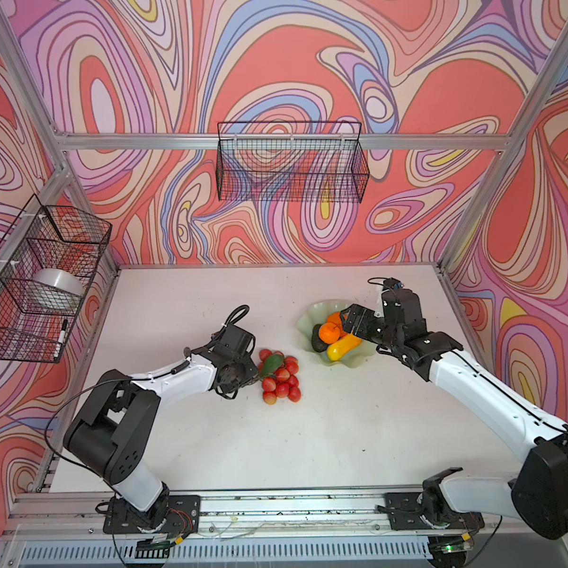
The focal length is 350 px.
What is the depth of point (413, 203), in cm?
110.7
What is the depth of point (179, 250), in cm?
122.8
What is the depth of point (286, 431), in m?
0.865
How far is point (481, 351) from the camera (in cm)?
106.9
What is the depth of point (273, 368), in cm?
89.1
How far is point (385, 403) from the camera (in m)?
0.916
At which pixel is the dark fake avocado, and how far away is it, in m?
(318, 345), 0.977 m
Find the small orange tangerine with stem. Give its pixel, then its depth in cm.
(329, 333), 96.2 cm
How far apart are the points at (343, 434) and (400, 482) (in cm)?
15.6
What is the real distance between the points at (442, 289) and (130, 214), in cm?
107.0
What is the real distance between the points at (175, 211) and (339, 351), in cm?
67.4
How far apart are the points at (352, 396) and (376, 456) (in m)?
0.153
